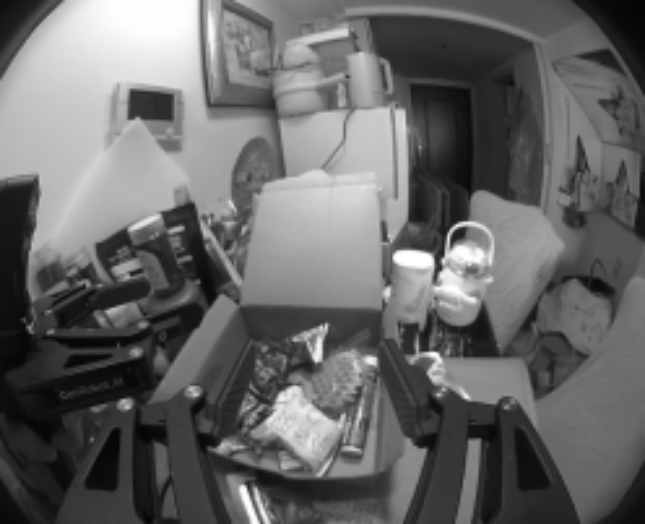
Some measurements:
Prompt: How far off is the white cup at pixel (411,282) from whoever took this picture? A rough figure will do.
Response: 41 cm.

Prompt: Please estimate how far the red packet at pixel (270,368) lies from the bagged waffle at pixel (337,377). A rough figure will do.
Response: 10 cm.

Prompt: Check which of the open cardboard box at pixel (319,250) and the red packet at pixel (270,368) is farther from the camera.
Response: The open cardboard box.

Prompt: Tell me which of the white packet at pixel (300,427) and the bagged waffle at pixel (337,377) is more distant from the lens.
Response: The bagged waffle.

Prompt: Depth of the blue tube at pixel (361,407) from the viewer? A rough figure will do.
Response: 28 cm.

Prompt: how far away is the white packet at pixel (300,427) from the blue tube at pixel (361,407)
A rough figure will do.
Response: 8 cm.

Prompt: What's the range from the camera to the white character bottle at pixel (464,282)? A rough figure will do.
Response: 38 cm.

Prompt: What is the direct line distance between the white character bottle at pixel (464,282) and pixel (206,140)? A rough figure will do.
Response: 78 cm.

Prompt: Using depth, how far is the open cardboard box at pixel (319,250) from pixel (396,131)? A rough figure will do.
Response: 69 cm.

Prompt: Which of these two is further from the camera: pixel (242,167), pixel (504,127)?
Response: Pixel (504,127).

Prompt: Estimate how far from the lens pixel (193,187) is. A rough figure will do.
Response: 63 cm.

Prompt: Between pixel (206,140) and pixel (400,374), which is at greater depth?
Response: Pixel (206,140).

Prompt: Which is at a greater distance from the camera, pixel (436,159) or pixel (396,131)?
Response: Pixel (436,159).

